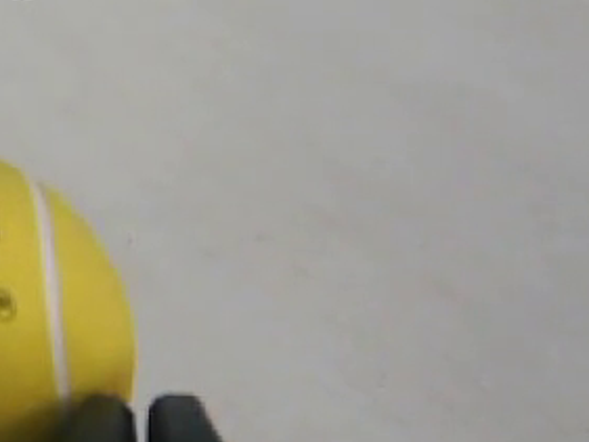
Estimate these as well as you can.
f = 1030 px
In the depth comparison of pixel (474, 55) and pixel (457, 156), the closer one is pixel (457, 156).
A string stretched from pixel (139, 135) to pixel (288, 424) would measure 194 millimetres.
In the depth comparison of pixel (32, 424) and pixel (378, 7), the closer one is pixel (32, 424).
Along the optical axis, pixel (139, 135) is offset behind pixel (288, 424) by 148 millimetres.
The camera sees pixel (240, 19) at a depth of 586 millimetres.
